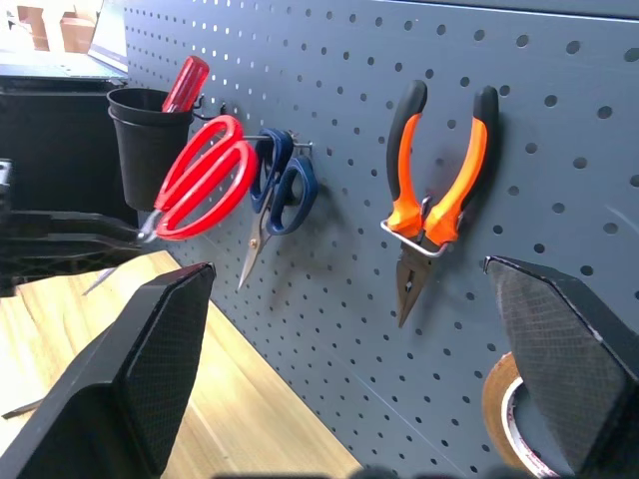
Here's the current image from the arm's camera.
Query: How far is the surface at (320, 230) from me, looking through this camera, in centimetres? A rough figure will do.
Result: 33cm
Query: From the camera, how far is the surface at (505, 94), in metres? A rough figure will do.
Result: 0.20m
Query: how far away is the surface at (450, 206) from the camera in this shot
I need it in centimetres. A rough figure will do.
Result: 22cm
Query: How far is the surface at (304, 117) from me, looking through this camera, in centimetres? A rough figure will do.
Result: 32cm
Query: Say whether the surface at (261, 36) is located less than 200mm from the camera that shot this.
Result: nope
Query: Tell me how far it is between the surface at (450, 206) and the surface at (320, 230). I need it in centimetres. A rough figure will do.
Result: 14cm
